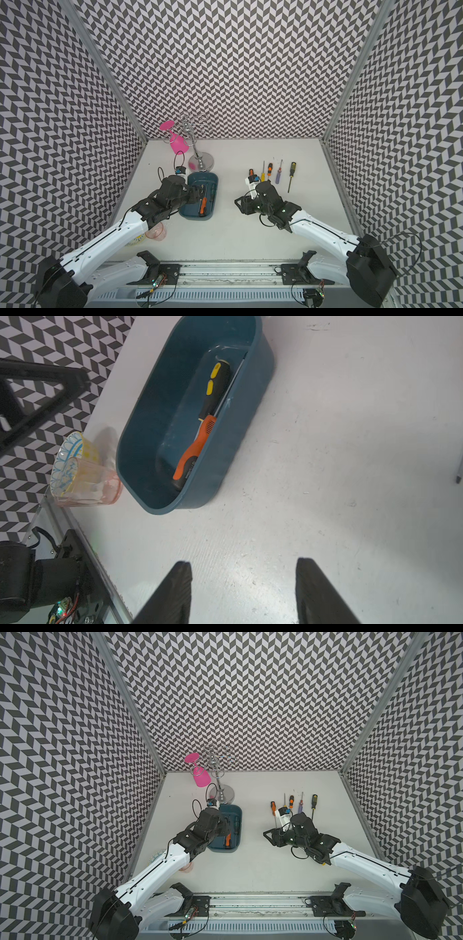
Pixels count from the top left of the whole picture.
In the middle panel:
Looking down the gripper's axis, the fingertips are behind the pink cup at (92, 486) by 22 centimetres.
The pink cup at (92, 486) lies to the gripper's left.
